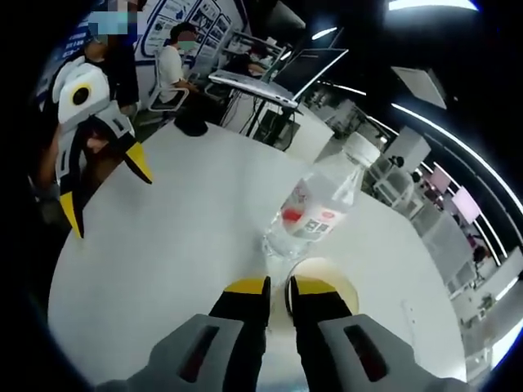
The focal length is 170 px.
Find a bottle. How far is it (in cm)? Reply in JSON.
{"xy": [319, 203], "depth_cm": 14.8}
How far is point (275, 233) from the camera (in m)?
0.19
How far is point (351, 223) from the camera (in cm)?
39.9
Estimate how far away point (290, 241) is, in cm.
17.7
